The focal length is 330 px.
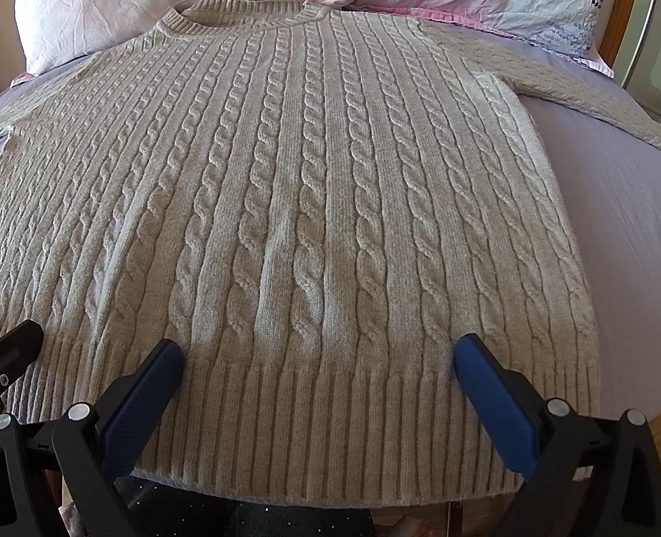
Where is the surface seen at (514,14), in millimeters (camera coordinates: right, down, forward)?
(284, -374, 320)

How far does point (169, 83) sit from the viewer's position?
21.9 centimetres

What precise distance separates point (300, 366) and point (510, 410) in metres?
0.073

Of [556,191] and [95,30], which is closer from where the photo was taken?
[556,191]

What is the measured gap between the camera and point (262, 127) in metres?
0.184

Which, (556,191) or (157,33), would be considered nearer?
(556,191)

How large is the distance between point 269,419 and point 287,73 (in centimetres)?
23.3

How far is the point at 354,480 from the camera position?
0.316 ft

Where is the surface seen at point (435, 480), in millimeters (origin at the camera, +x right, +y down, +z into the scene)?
(38, 77, 96)

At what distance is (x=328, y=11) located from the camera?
0.320 m

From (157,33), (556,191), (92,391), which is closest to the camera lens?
(92,391)

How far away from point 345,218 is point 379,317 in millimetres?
49

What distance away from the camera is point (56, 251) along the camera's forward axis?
13.1 centimetres

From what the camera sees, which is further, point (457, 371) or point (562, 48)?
point (562, 48)

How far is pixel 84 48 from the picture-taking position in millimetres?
315

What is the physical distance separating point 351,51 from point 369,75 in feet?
0.170

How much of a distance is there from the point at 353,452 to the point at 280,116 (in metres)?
0.188

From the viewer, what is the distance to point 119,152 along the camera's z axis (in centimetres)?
17.3

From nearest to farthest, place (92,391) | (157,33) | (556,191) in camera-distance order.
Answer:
(92,391), (556,191), (157,33)

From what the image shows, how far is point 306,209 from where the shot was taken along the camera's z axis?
0.494ft

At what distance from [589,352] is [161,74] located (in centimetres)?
36.7

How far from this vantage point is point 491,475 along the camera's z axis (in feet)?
0.314

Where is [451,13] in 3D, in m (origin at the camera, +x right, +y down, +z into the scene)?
(0.192, -0.387, 0.363)
